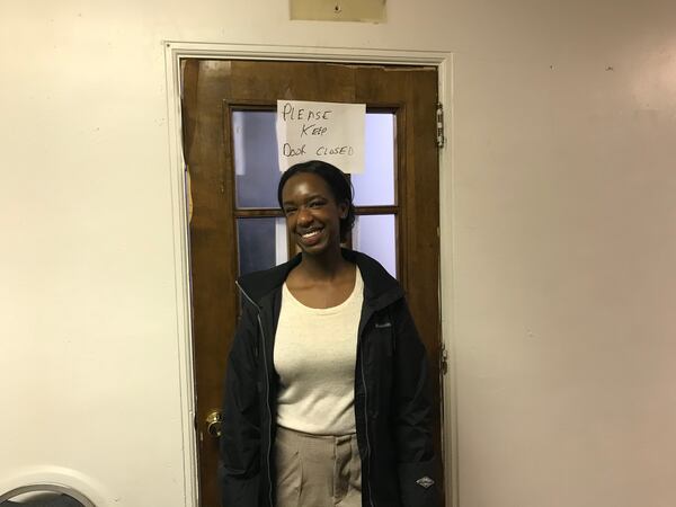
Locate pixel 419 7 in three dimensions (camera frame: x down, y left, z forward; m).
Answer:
(-0.67, -0.22, 1.28)

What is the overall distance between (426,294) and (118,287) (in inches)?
32.2

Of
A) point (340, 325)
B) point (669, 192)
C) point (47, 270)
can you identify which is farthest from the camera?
point (669, 192)

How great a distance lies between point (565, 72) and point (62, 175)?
1.39 meters

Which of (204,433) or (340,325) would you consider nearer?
(340,325)

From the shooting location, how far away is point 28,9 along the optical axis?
115cm

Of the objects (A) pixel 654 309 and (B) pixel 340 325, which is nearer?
(B) pixel 340 325

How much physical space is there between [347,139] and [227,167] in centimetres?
33

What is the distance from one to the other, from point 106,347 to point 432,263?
2.93ft

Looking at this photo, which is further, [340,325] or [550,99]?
[550,99]

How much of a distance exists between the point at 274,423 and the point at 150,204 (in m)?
0.63

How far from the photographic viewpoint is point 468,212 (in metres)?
1.33

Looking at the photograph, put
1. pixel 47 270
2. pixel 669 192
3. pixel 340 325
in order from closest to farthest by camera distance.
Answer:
1. pixel 340 325
2. pixel 47 270
3. pixel 669 192

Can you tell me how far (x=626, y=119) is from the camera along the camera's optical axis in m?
1.41

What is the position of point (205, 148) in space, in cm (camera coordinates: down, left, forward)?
(-27, 34, 123)

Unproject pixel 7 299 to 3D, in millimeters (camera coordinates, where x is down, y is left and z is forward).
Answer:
(114, 824, 1178)

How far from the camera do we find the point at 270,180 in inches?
50.5

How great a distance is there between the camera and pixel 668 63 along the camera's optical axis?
56.0 inches

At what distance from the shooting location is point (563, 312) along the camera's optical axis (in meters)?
1.40

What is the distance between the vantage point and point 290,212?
40.4 inches

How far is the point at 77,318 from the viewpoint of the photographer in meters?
1.20

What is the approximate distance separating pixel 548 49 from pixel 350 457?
1221mm

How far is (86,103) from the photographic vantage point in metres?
1.17
